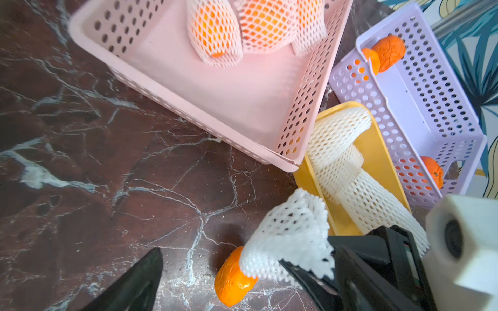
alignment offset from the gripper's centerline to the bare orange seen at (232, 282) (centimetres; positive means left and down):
(+1.7, +11.2)
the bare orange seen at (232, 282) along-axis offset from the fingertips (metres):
0.048
